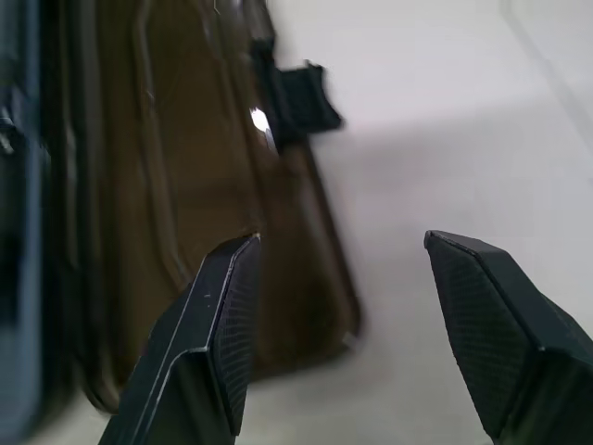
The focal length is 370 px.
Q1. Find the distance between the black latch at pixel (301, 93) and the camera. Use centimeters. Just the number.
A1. 15.8

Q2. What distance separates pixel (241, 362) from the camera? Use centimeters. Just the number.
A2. 7.3

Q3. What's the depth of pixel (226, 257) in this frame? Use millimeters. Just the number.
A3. 77

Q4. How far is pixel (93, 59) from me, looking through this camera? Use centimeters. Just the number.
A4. 15.1

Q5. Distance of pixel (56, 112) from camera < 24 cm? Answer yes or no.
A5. yes

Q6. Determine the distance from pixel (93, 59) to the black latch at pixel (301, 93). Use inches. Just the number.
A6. 3.5

